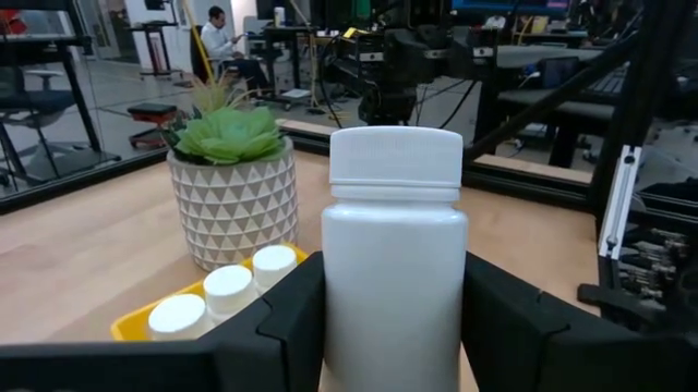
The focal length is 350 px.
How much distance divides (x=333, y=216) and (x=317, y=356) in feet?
0.117

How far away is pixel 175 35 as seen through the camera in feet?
14.749

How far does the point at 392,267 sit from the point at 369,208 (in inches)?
0.57

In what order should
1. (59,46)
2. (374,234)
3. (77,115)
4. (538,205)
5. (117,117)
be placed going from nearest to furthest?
(374,234), (538,205), (59,46), (77,115), (117,117)

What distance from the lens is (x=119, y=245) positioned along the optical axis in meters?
0.435

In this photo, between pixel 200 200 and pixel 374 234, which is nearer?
pixel 374 234

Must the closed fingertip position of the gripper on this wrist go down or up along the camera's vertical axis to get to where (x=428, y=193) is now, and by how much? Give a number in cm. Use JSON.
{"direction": "up", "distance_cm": 2.1}

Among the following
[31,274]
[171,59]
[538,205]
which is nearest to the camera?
[31,274]

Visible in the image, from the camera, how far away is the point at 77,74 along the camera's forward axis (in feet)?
8.899

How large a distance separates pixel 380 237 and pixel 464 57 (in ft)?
1.388

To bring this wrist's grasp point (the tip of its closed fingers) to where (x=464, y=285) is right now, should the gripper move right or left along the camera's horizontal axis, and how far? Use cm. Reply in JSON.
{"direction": "right", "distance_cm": 1.8}

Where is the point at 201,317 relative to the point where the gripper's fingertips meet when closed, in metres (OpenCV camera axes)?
(-0.110, 0.059, 0.123)

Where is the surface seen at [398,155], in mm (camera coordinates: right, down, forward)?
(11, -10, 81)

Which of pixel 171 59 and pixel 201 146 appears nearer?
pixel 201 146

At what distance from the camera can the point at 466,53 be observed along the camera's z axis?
17.10 inches

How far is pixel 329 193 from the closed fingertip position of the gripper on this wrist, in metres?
0.461

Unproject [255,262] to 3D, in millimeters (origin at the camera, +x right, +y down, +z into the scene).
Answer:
(-77, 51, 283)

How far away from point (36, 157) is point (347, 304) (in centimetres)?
357.7

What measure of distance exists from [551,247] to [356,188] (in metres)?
0.432

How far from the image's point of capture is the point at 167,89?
3.999 metres

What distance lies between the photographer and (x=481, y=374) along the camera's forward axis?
3.29 inches

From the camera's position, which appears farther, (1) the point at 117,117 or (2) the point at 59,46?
(1) the point at 117,117

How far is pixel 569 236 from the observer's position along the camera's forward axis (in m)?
0.457

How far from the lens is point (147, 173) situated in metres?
0.639

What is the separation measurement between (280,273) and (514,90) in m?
0.959

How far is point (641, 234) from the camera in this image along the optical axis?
1.632ft

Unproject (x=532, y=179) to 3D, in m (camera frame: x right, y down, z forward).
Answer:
(0.299, -0.034, 0.582)
